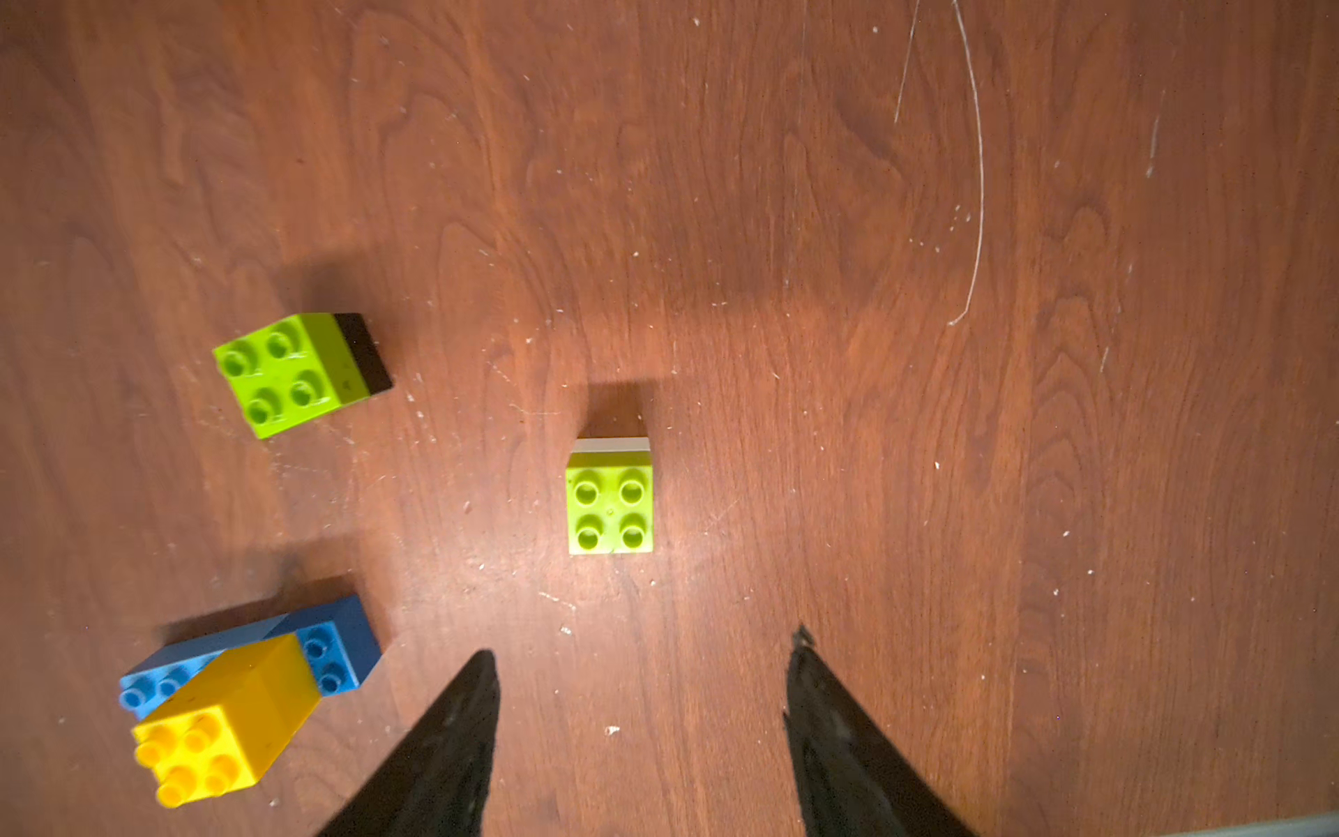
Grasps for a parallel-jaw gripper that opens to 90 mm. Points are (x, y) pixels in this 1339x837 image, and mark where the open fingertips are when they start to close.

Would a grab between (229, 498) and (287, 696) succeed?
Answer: No

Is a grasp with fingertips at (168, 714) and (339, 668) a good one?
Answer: Yes

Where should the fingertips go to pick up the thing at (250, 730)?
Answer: [[226, 599], [271, 789]]

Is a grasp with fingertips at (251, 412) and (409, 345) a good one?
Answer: Yes

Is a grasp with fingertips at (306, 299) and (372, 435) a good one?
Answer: Yes

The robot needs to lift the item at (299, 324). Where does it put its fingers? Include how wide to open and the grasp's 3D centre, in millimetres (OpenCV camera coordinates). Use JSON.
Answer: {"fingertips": [[304, 475], [330, 258]], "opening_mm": 88, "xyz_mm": [-145, -18, 200]}

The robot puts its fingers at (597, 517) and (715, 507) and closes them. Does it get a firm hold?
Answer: No

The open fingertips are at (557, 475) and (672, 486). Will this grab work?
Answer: Yes

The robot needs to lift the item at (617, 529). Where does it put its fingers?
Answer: [[552, 487], [678, 485]]

